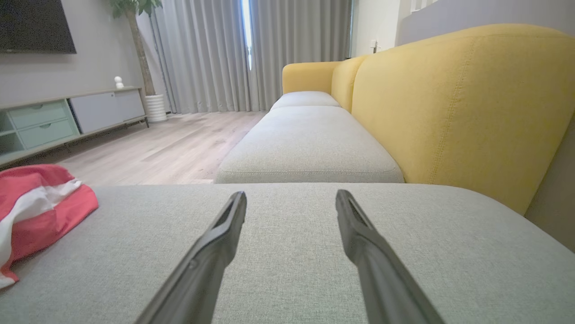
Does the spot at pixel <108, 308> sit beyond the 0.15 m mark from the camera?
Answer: Yes
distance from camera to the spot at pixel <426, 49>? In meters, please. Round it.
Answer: Approximately 0.6 m
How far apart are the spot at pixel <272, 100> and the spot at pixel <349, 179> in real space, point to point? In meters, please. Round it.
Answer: Approximately 3.3 m
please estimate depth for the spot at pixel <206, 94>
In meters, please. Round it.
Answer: Approximately 3.6 m
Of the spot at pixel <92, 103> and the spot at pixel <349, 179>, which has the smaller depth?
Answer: The spot at pixel <349, 179>
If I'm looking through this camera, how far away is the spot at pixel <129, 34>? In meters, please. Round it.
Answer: Approximately 2.9 m
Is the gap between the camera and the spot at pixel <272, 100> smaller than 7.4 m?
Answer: Yes
